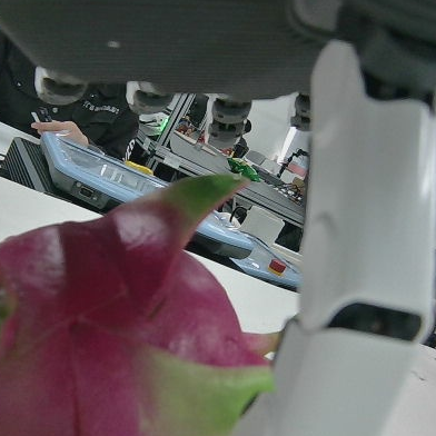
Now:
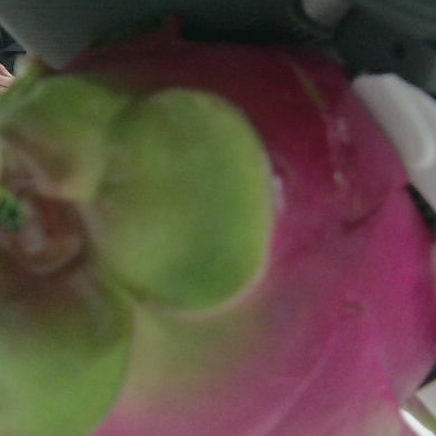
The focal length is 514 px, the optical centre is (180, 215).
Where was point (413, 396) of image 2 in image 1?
out of view
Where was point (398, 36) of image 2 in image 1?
on the gripper
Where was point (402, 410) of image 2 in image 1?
out of view
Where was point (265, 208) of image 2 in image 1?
out of view
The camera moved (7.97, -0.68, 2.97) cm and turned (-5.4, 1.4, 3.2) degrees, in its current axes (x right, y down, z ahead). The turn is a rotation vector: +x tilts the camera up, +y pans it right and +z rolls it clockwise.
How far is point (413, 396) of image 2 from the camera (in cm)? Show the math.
Same point in image 1: out of view, so can't triangulate
Depth by eye: about 11.9 cm
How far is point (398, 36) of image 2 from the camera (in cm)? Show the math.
Same point in image 1: it moves with the camera, so can't triangulate
Depth by eye: about 7.2 cm
